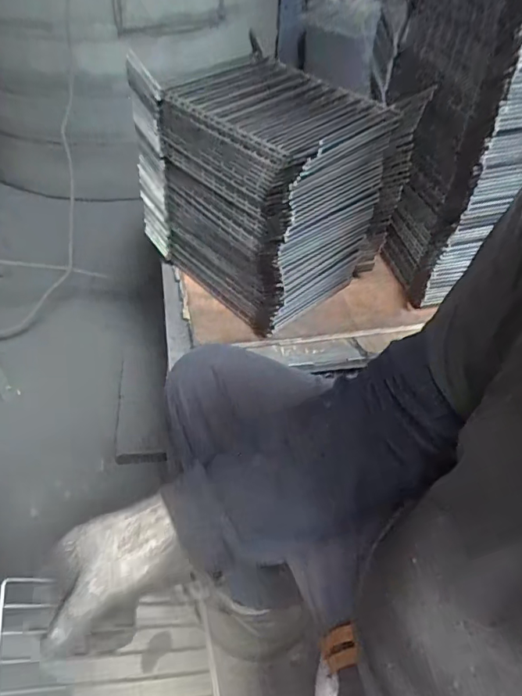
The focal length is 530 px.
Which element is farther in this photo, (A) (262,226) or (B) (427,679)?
(A) (262,226)

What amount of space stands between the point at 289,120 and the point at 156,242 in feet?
0.957

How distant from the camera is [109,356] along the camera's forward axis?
1443mm

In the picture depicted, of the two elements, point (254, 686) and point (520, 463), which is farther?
point (254, 686)

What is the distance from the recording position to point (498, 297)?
0.345 meters

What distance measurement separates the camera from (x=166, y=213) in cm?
75.5

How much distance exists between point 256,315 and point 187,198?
18.2 cm

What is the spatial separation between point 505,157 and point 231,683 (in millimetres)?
859

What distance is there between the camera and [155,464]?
1181mm

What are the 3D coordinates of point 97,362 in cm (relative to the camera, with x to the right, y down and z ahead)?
(-44.4, 3.9, 143.5)

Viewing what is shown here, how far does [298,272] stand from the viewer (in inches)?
26.46

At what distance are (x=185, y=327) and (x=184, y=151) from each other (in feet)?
0.786

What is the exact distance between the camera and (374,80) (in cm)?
78.6

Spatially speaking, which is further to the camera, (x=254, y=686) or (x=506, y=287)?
(x=254, y=686)

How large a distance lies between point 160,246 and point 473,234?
45.6 centimetres

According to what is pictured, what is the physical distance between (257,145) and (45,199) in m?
1.255

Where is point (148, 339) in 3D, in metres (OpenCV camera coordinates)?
(-0.269, -0.020, 1.258)

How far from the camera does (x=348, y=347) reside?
2.487 feet

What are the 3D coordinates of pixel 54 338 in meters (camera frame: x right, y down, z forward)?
(-0.530, -0.025, 1.356)

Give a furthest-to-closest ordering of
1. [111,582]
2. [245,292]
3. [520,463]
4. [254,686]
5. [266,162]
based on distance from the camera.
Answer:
1. [254,686]
2. [245,292]
3. [266,162]
4. [111,582]
5. [520,463]

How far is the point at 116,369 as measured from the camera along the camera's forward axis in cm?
145.2

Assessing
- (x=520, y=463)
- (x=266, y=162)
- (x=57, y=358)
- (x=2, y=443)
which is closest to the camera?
(x=520, y=463)

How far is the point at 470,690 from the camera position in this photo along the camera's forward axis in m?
0.283
